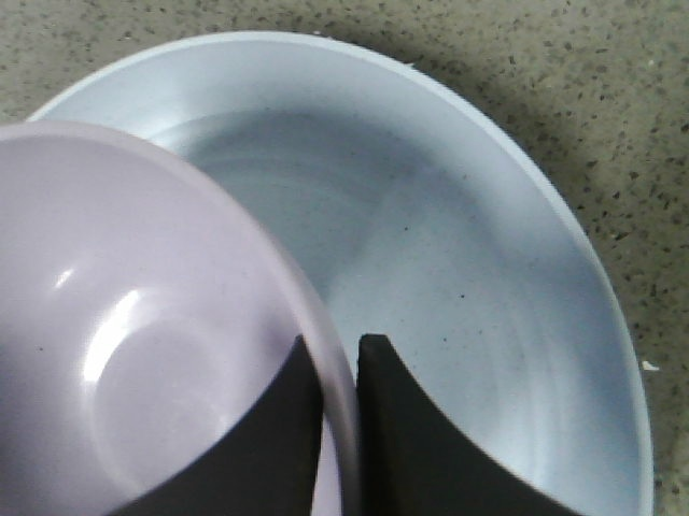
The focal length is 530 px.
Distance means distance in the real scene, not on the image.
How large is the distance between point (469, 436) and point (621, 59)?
0.12m

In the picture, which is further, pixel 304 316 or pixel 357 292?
pixel 357 292

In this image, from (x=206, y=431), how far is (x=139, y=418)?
22mm

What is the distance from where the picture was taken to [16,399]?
0.516 ft

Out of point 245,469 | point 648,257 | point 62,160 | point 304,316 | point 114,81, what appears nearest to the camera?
point 245,469

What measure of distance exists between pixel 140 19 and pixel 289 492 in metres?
0.20

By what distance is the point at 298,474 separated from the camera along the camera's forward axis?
68mm

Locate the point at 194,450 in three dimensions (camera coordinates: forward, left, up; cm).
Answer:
(15.3, 4.3, -6.1)

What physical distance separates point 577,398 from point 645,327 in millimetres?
34

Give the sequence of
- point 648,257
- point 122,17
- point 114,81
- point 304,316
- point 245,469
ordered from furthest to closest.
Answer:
point 122,17, point 114,81, point 648,257, point 304,316, point 245,469

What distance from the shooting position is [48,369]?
0.16m

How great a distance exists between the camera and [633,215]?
155 mm

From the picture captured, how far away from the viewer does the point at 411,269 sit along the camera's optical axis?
0.16m

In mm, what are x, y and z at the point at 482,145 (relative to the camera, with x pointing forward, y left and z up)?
(140, -36, 24)

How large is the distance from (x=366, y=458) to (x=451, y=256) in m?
0.07

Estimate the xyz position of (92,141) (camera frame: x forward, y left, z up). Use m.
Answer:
(0.117, 0.055, 0.021)

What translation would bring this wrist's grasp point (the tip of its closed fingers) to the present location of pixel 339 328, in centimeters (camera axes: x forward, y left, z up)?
(4.2, 0.2, 0.3)

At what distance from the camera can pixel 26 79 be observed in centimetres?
22.3

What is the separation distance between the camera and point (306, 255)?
0.17m

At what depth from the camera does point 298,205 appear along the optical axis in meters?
0.17

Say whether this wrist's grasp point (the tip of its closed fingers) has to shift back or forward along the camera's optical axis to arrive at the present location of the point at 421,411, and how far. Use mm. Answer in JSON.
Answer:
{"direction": "back", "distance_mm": 35}

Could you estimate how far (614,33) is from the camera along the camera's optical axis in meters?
0.17

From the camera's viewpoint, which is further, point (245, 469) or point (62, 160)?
point (62, 160)

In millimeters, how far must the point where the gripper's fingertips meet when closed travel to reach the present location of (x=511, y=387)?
51

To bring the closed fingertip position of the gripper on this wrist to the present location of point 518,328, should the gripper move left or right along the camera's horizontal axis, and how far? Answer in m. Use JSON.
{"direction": "right", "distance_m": 0.046}

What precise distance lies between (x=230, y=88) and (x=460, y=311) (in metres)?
0.10
